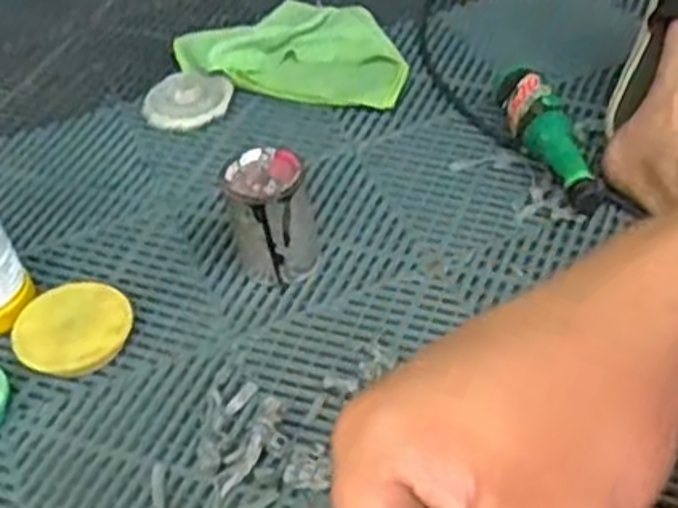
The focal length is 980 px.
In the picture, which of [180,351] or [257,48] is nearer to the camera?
[180,351]

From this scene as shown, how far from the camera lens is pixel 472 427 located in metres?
0.227

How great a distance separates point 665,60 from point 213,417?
0.516 metres

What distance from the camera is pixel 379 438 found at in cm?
23.3

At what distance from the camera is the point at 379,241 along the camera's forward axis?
92.7 centimetres

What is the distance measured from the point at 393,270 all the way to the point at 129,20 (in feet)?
1.788

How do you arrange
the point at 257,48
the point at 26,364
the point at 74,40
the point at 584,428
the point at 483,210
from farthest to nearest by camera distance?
the point at 74,40 > the point at 257,48 > the point at 483,210 > the point at 26,364 > the point at 584,428

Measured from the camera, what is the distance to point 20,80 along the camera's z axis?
1.189m

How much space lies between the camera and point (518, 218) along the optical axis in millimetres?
922

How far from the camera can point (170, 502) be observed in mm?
744

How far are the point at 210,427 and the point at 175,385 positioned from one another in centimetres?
6.4

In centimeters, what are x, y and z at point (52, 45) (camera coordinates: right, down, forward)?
(-33.3, -24.0, 123.7)

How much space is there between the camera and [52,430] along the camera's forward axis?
0.804 meters

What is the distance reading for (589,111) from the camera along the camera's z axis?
40.35 inches

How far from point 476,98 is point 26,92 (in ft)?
1.657

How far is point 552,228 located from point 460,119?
192 mm

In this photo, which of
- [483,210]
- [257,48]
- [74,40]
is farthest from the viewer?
[74,40]

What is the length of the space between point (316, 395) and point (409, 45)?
50.2 cm

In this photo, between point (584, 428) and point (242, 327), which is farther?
point (242, 327)

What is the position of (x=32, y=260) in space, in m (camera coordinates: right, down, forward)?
(-0.283, 0.010, 0.956)

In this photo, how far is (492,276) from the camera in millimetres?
867

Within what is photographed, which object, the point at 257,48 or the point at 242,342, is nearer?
the point at 242,342

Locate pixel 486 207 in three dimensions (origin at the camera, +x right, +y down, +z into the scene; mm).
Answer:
(143, -43, 938)
